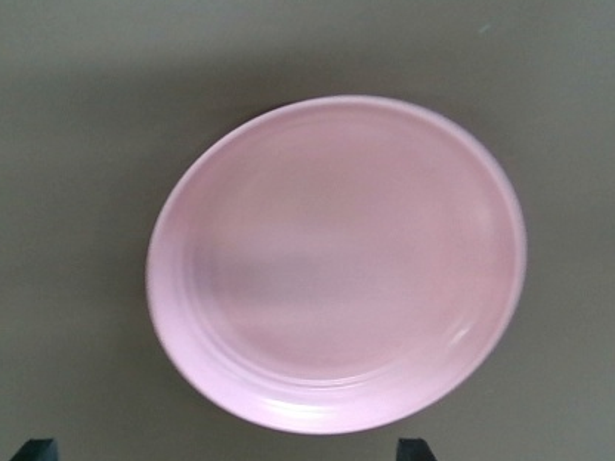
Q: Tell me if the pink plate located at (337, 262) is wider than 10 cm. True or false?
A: true
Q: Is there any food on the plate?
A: No, it's empty.
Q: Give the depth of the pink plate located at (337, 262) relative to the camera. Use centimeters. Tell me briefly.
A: Roughly 32.2 cm from the viewpoint.
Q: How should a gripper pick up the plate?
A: It should pinch the raised rim gently and keep the plate level so that it doesn't slip or chip.
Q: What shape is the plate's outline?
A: The plate has a rounded, slightly oval-looking outline.
